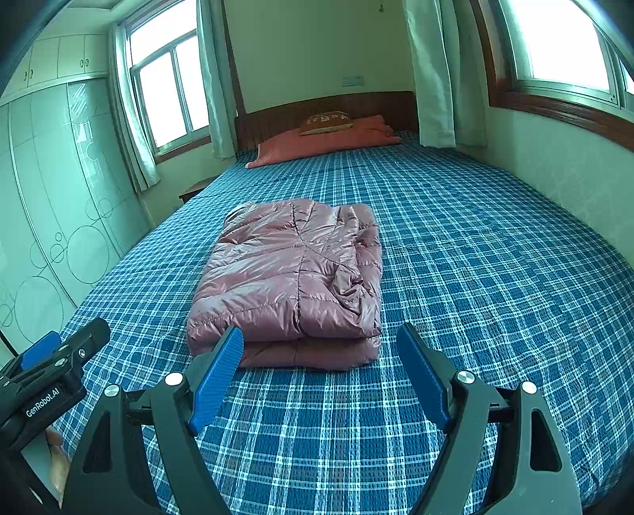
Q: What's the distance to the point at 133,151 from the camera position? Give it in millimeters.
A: 1764 mm
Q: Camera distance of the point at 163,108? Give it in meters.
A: 1.777 m
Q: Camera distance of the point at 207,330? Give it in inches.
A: 9.7 in
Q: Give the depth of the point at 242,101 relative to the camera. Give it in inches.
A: 68.8 in
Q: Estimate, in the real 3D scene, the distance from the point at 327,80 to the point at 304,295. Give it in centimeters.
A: 214.7 cm
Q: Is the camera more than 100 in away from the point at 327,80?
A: No
